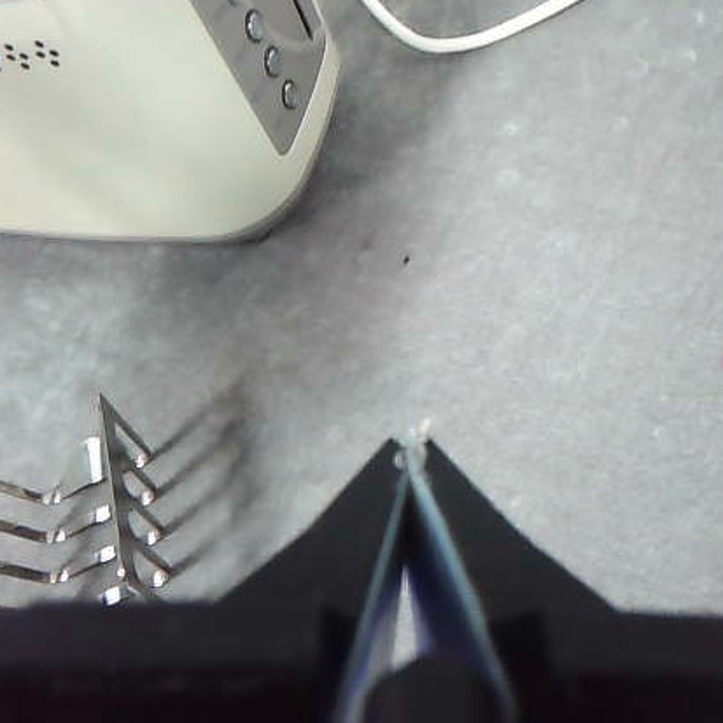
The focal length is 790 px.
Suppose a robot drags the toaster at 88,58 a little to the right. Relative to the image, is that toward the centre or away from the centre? Toward the centre
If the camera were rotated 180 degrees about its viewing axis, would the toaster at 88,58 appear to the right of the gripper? Yes
